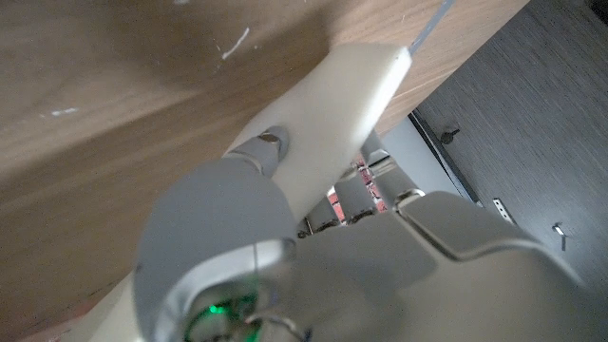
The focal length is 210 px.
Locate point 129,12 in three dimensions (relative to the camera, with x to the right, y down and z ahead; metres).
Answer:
(-0.064, -0.057, 0.080)

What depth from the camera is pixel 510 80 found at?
3.813 feet

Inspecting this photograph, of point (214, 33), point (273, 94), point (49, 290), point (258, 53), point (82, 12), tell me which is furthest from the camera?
point (49, 290)

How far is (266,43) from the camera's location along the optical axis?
12.4 cm

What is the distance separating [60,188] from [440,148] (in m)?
2.05

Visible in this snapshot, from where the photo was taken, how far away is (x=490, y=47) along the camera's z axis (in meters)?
1.17

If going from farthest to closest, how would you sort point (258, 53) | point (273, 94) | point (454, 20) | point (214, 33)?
1. point (454, 20)
2. point (273, 94)
3. point (258, 53)
4. point (214, 33)

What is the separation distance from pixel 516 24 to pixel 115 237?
1690 mm

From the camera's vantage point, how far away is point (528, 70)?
1.09 meters

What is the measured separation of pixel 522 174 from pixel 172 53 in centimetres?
185.6

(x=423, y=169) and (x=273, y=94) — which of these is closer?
(x=273, y=94)

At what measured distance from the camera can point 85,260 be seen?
0.812 feet

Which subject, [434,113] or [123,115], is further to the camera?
[434,113]

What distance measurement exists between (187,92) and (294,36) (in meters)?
0.07

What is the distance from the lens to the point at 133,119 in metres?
0.12

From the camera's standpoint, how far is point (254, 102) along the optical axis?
165mm

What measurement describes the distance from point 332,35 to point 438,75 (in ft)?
1.04

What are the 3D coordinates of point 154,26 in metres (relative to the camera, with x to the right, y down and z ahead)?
(-0.060, -0.057, 0.088)

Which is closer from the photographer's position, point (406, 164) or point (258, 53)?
point (258, 53)

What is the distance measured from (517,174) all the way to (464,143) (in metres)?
0.34

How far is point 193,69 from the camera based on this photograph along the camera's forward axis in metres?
0.11

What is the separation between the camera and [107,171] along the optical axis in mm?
145

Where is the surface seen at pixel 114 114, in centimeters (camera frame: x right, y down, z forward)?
(-9.7, -3.0, 11.1)
